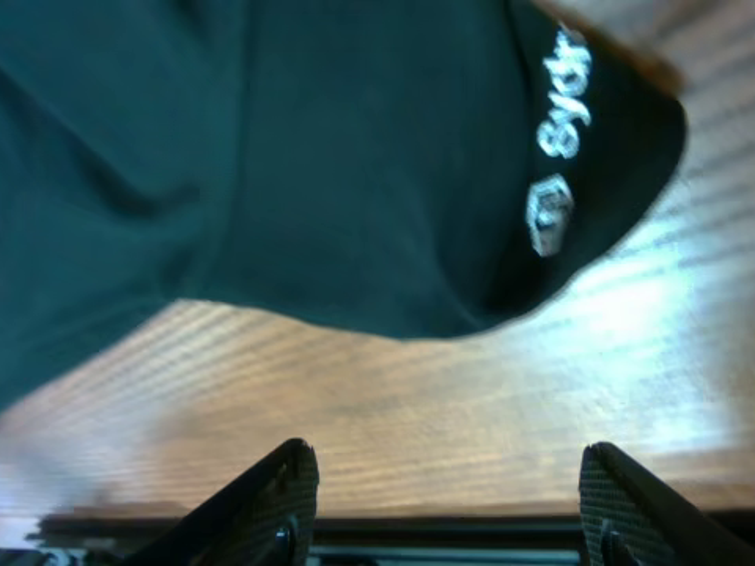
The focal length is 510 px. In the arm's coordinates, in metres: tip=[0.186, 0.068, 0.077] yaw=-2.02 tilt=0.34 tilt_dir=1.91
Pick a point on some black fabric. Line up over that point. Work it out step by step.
Black fabric: at (265, 154)
Where the gripper would land: (509, 245)
Error right in the image ≈ -0.079 m
Error up in the image ≈ 0.019 m
Image right, in the arm's axes = (cos(yaw), sin(yaw)) = (cos(-2.02), sin(-2.02)) = (-0.434, -0.901)
Image up, in the arm's axes = (-sin(yaw), cos(yaw)) = (0.901, -0.434)
Move = error right · image right + error up · image up = -0.079 · (-0.434, -0.901) + 0.019 · (0.901, -0.434) = (0.051, 0.063) m
Target = tip + move = (0.186, 0.068) + (0.051, 0.063) = (0.237, 0.131) m
Distance to move = √(0.051² + 0.063²) = 0.081 m
Lined up to begin with (within 0.02 m)? 0.081 ≥ 0.02, so no
